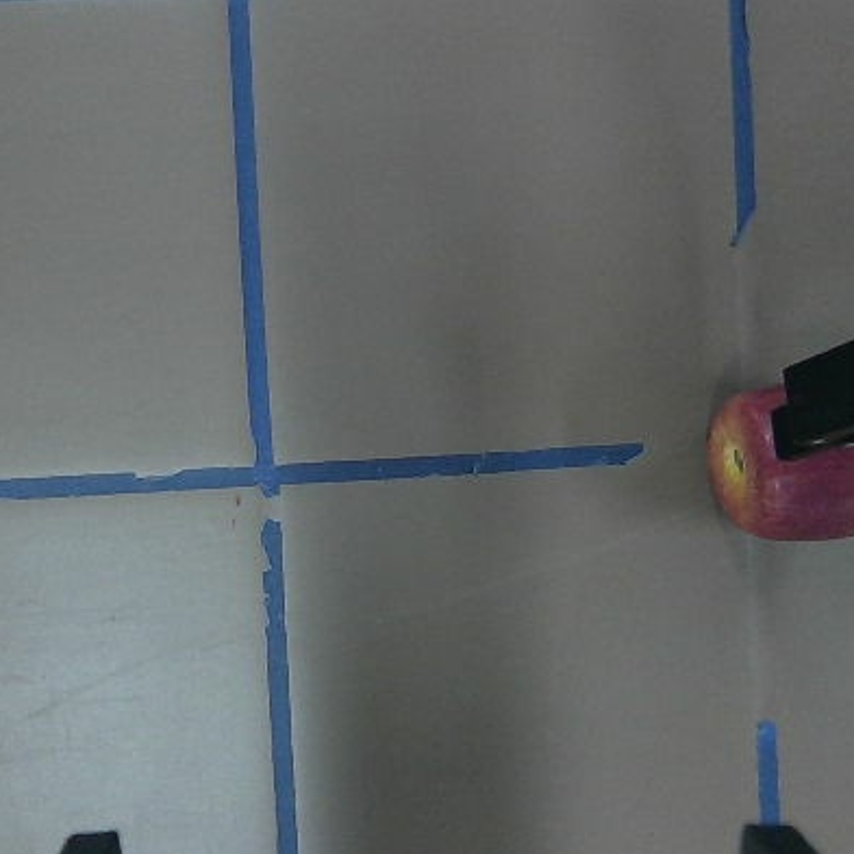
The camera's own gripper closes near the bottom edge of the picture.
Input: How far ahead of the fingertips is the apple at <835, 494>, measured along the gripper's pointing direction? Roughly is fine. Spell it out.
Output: Two hundred seventy-five millimetres.
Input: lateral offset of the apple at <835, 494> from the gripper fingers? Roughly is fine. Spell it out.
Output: Right one hundred ninety-three millimetres.
